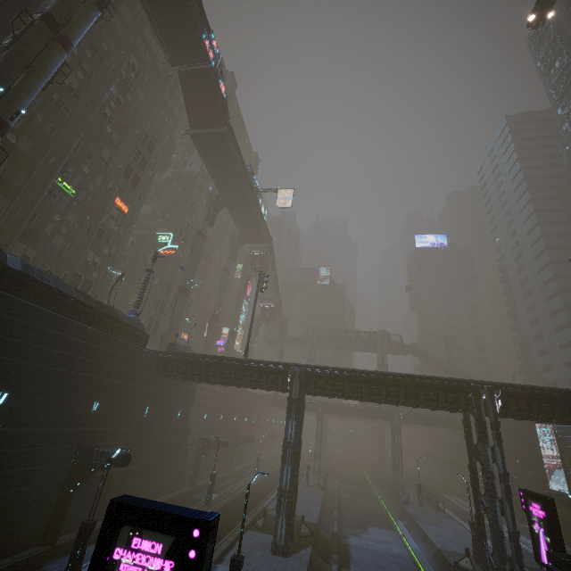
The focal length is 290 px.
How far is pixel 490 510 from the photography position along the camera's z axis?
776 inches

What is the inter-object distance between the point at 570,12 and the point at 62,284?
86.8 metres

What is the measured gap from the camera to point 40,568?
14.0 metres

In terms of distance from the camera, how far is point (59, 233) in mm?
28000

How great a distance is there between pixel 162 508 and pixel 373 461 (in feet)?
290

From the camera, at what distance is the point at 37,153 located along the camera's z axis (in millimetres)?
25938

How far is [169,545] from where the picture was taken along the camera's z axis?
5.55 meters

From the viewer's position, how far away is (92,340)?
1886 centimetres

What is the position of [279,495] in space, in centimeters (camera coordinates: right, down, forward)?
(-40, 1463, 1988)

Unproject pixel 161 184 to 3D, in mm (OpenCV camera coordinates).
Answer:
(-22274, -18122, 51094)

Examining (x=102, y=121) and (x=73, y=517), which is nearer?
(x=73, y=517)

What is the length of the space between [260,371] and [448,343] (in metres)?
57.1

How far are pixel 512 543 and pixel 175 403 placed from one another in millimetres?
27735

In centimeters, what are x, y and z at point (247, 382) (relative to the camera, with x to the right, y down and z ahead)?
(-312, 797, 2350)

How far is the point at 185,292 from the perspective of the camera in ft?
123

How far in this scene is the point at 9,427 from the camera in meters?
14.6

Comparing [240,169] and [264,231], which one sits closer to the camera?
[240,169]

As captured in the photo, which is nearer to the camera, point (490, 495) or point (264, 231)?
point (490, 495)

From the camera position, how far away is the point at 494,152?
7481cm

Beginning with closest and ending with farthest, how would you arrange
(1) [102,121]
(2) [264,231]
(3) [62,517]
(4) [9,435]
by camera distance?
(4) [9,435], (3) [62,517], (1) [102,121], (2) [264,231]

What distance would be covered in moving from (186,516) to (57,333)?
622 inches

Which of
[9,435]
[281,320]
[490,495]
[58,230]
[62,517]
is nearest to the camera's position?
[9,435]

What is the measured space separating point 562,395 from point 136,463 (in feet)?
105
